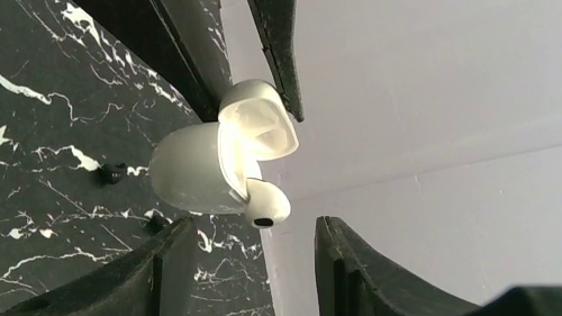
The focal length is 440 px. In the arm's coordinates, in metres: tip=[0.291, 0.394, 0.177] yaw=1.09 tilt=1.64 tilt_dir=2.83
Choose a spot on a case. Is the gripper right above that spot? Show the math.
Case: pixel (195, 174)
Where the gripper would land: (255, 222)
Offset right in the picture ~ -0.027 m
Offset up in the picture ~ -0.002 m
Picture right, in the arm's axes = (cos(yaw), sin(yaw)) = (cos(1.09), sin(1.09)) = (0.462, 0.887)
Picture up, in the arm's axes = (-sin(yaw), cos(yaw)) = (-0.887, 0.462)
Move = offset right * picture right + offset up * picture up = -0.027 * (0.462, 0.887) + (-0.002) * (-0.887, 0.462) = (-0.011, -0.025) m
New position = tip + move = (0.291, 0.394) + (-0.011, -0.025) = (0.280, 0.369) m
Distance to move = sqrt((-0.011)**2 + (-0.025)**2) = 0.027 m
Lined up (within 0.02 m)? 0.027 >= 0.02, so no
